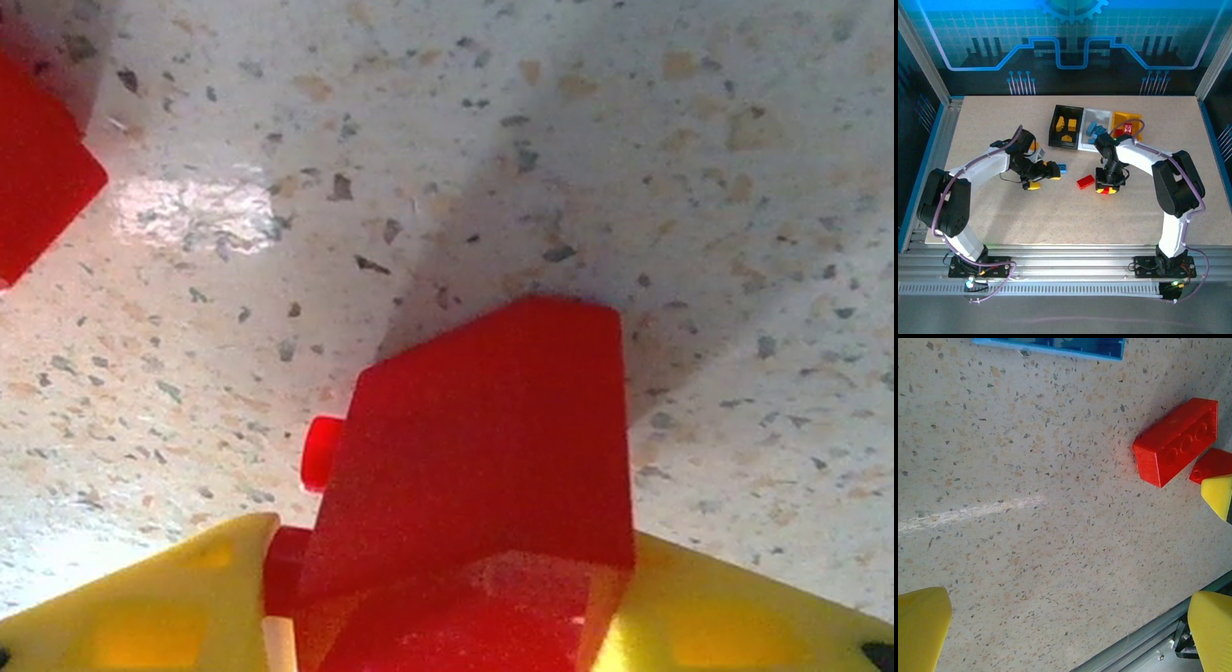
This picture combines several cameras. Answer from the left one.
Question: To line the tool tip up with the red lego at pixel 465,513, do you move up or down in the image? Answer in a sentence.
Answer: Go up to aim at the red lego at pixel 465,513.

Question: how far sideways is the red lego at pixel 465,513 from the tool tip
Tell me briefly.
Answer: 3 mm to the right, approximately.

